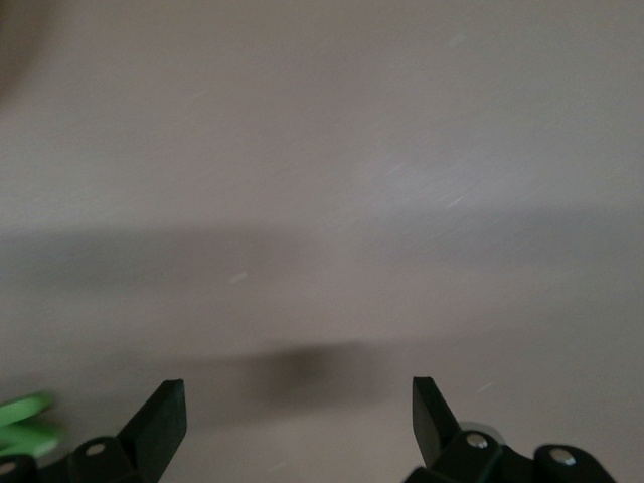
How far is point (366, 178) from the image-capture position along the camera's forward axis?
8.11 inches

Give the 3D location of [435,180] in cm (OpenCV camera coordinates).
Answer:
(6.0, -3.4, 20.9)

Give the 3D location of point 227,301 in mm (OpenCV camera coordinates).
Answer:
(-50, 30, 201)

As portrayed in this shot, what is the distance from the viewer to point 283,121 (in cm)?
20.1

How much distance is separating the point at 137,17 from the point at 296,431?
22.7 cm

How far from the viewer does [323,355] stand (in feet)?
0.681

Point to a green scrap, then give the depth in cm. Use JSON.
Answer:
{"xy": [25, 423], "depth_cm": 19.3}

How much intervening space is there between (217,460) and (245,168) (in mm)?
154

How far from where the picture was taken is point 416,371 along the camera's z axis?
0.698ft

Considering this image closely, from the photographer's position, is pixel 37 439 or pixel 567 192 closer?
pixel 37 439

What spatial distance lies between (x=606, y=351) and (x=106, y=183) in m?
0.289

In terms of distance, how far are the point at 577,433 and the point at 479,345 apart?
8.1cm

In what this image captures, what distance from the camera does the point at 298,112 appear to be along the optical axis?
0.201m

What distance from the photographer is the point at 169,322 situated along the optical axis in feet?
0.653

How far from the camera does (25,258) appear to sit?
0.191 m

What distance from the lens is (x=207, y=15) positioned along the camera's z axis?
0.195m

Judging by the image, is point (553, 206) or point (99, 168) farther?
point (553, 206)
